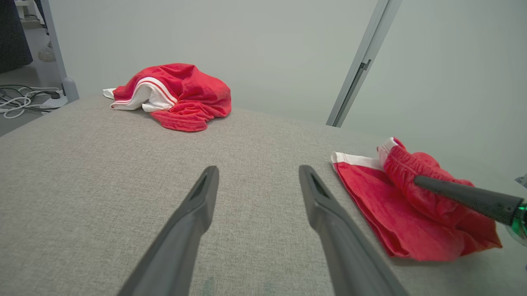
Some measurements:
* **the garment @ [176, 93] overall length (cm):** 20.2
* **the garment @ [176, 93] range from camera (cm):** 33.8
